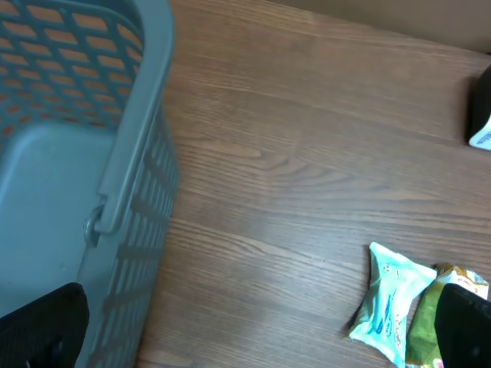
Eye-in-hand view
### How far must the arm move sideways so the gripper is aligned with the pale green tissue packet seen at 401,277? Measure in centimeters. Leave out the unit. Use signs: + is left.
-17.8

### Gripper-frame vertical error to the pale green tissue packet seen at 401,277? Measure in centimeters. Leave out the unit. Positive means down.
20.8

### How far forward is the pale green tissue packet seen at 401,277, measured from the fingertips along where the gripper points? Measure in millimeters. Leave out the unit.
244

